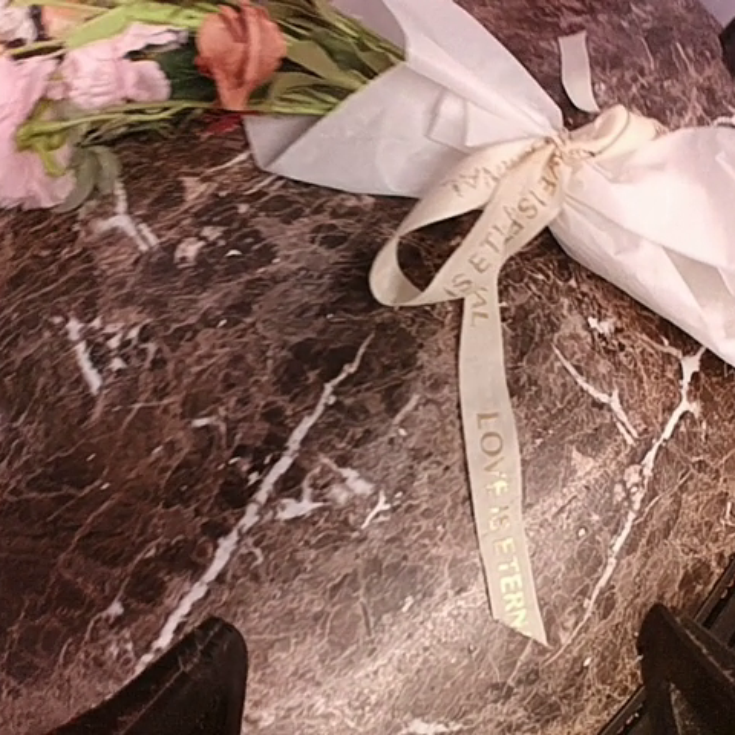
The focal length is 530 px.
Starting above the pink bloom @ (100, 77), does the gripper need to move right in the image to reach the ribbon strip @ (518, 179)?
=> Yes
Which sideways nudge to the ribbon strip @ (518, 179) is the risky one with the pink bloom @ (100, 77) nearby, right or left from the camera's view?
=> Left
